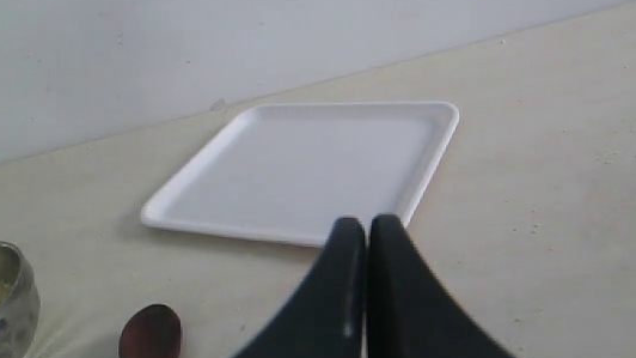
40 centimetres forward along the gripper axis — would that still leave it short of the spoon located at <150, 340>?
No.
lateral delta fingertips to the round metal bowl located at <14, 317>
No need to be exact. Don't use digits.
Twenty-three centimetres to the left.
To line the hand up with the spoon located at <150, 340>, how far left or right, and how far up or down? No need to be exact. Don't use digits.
Fourteen centimetres to the left, twenty-one centimetres down.
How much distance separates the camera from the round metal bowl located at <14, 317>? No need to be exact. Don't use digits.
Forty centimetres.
